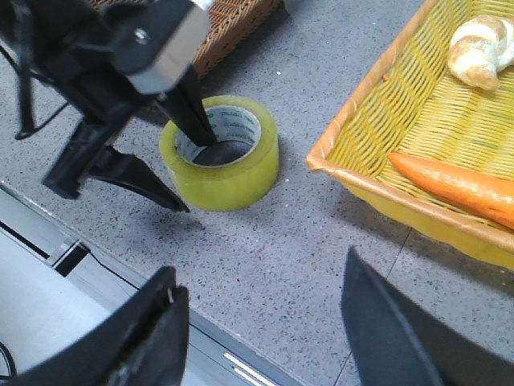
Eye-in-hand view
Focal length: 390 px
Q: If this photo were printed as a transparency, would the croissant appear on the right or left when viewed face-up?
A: Right
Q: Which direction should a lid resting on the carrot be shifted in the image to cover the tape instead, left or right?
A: Left
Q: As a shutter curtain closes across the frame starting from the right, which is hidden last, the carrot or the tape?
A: The tape
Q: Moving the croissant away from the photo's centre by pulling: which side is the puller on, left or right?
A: Right
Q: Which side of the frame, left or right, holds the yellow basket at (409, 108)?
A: Right
